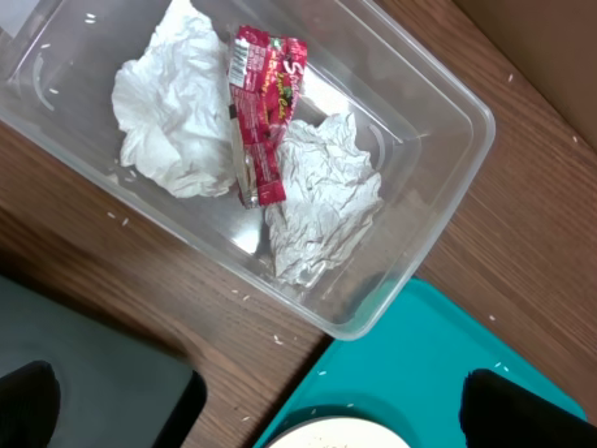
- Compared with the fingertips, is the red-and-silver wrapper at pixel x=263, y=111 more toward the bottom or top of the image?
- The red-and-silver wrapper at pixel x=263, y=111 is closer to the top edge than the fingertips.
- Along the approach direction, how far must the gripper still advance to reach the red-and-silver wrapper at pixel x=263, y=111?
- I'd say 26.5 centimetres.
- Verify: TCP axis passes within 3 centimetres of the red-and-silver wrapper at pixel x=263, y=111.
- yes
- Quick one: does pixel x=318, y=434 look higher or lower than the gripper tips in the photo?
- In the photo, pixel x=318, y=434 appears lower than the gripper tips.
